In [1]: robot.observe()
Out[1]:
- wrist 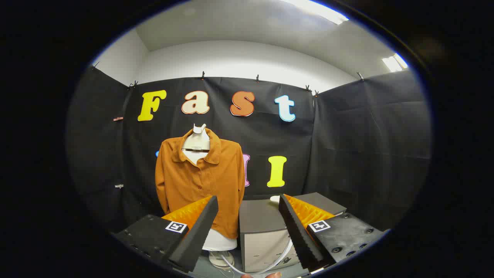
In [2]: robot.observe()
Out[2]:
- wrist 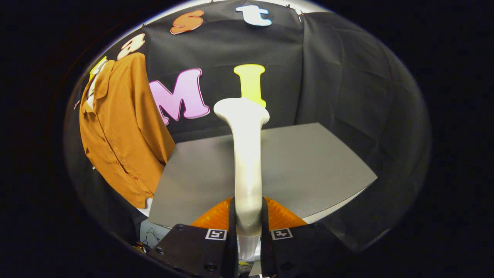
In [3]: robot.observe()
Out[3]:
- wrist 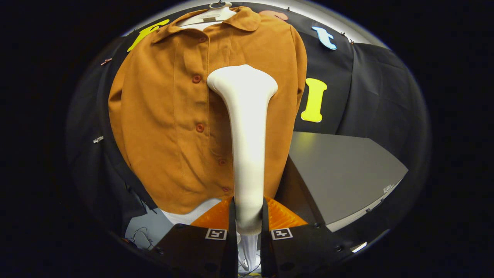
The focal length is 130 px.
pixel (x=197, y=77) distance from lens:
17 centimeters
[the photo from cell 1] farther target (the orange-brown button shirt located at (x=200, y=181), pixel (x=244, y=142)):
pixel (x=244, y=142)
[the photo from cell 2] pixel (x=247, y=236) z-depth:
10 centimeters
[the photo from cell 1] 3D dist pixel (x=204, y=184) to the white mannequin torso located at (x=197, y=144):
22 centimeters
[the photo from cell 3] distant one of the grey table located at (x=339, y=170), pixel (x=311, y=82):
pixel (x=311, y=82)
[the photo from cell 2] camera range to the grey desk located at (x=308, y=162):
28 centimeters
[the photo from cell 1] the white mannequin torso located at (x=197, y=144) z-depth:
57 centimeters
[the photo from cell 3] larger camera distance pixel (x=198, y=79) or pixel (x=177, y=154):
pixel (x=177, y=154)
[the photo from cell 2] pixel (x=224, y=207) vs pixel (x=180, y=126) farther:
pixel (x=180, y=126)
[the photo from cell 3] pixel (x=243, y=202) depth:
11 centimeters
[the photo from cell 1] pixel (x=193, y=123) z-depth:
94 centimeters
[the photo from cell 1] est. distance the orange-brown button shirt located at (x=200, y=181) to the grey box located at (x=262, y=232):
38 centimeters
